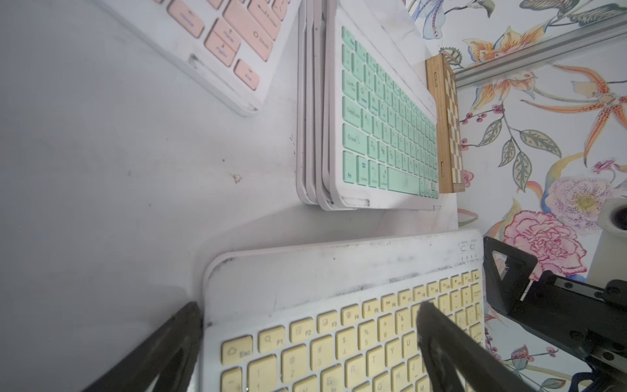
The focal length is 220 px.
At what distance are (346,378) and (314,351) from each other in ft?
0.090

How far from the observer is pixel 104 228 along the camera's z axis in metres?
0.076

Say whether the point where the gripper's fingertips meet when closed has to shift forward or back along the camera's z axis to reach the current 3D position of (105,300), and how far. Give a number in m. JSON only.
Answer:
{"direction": "back", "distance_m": 0.020}

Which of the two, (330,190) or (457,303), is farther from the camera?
(457,303)

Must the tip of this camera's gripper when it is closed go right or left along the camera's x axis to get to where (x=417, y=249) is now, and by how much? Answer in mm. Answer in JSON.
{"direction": "right", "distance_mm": 78}

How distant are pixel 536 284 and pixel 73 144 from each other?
14.35 inches

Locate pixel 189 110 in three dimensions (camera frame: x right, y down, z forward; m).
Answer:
(-0.055, -0.034, 0.100)

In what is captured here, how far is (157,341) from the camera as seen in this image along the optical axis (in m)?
0.072

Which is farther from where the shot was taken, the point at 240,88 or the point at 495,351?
the point at 495,351

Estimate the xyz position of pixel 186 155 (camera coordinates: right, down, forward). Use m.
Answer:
(-0.055, -0.015, 0.098)

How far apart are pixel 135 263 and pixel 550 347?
0.794m

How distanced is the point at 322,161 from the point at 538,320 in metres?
0.251

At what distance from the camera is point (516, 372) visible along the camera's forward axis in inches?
20.85

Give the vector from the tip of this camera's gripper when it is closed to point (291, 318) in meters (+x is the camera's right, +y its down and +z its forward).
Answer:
(-0.011, 0.013, 0.021)

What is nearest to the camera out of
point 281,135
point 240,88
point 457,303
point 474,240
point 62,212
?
point 62,212

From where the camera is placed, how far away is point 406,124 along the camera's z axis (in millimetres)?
223

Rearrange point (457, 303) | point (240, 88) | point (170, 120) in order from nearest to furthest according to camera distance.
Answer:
point (170, 120), point (240, 88), point (457, 303)

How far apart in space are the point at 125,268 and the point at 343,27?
168 mm

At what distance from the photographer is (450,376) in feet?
0.259

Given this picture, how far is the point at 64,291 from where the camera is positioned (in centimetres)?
6.9

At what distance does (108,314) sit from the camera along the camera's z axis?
2.98 inches

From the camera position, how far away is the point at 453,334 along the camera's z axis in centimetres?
7.4

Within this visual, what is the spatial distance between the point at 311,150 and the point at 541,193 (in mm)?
655

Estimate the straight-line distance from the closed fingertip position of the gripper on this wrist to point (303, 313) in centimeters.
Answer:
2.8

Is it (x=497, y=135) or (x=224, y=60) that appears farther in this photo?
(x=497, y=135)

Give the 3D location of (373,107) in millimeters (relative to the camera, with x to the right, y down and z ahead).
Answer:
(49, -61, 171)

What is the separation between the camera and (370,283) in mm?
142
